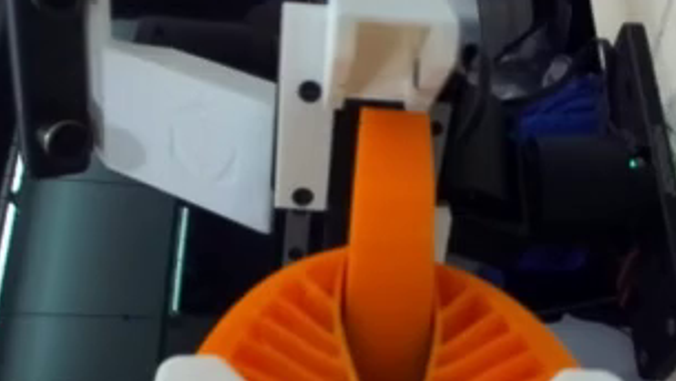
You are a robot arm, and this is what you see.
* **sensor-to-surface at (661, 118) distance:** 449 millimetres.
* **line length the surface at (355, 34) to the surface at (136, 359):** 3306 millimetres.
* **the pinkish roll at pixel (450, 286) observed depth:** Pinkish roll not found.
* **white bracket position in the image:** (355, 74)
